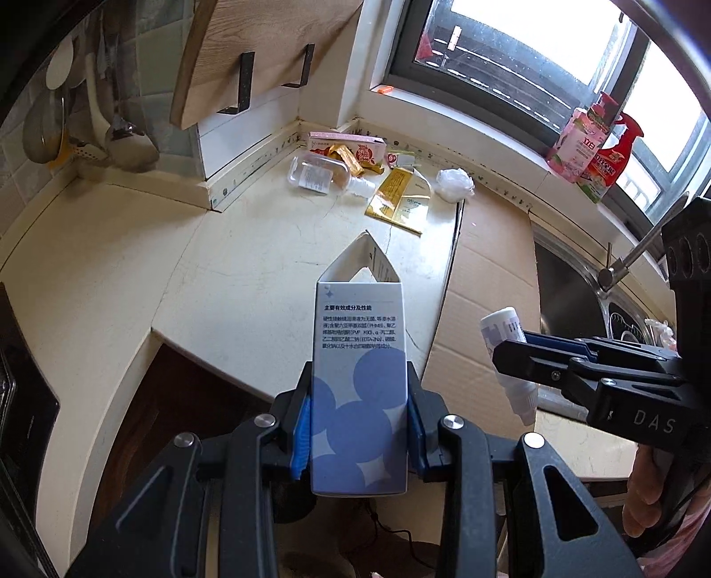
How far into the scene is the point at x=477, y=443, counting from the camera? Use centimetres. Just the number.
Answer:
6.3
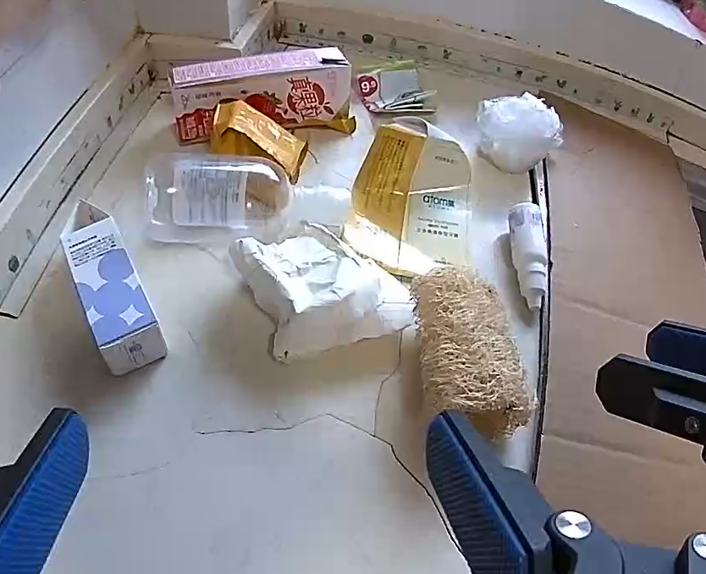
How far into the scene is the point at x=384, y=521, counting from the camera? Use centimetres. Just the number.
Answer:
24.5
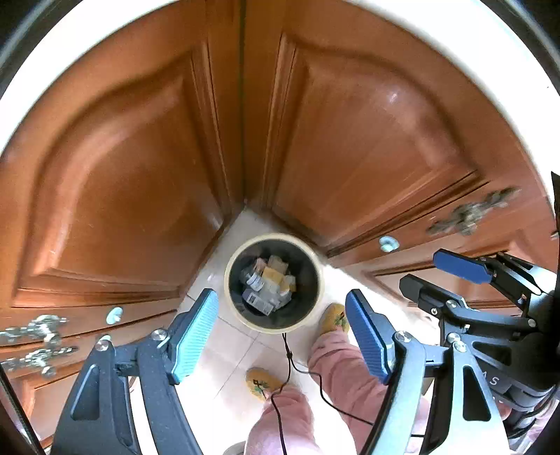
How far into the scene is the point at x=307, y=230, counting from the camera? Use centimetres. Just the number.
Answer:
59.0
